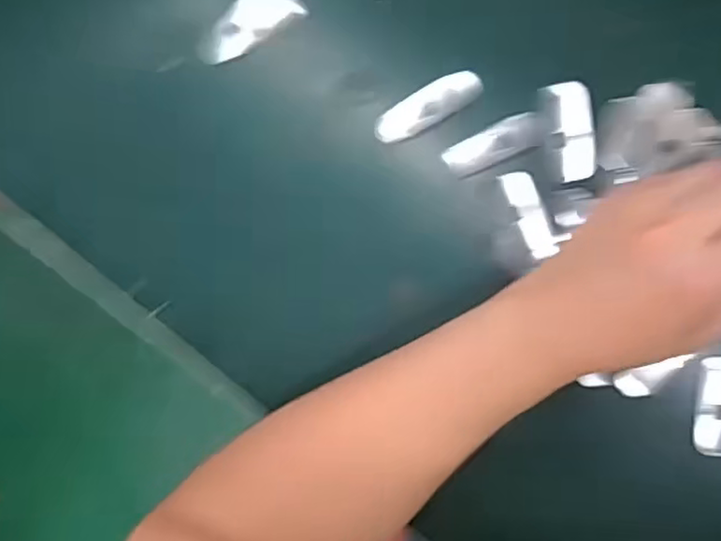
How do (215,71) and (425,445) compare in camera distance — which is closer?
(425,445)

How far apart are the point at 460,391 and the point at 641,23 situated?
0.22m

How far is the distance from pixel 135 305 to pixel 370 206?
0.493 ft

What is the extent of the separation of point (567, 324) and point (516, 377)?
0.04 m

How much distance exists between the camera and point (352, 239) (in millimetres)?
355

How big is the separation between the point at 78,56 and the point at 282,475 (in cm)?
26.9

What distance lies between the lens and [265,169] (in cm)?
36.8

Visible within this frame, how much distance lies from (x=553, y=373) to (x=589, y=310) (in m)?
0.04

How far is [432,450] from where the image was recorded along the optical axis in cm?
30.6

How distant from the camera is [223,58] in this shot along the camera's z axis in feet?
1.22

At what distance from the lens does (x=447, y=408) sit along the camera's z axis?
11.71 inches

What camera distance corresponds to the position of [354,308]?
35.4cm

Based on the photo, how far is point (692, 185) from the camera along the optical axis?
24.5 cm

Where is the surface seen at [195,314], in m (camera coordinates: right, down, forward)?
(-0.092, 0.025, 0.377)

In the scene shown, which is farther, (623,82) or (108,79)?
(108,79)

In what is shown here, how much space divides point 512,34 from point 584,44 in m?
0.04

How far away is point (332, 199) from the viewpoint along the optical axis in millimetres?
360

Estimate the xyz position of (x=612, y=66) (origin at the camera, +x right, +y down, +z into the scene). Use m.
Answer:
(0.137, -0.110, 0.340)

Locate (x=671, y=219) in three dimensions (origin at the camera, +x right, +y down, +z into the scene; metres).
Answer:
(0.120, -0.020, 0.239)

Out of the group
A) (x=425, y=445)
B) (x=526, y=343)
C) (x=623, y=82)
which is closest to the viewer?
(x=526, y=343)

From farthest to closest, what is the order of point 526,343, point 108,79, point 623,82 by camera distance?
point 108,79, point 623,82, point 526,343

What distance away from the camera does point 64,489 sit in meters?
1.43

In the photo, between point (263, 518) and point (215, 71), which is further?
point (215, 71)
